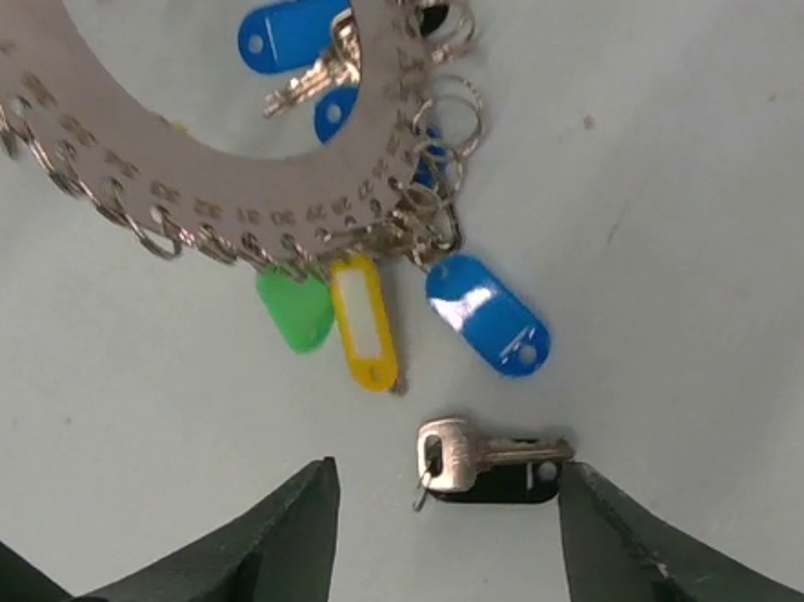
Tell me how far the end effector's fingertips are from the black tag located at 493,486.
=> 9.9 centimetres
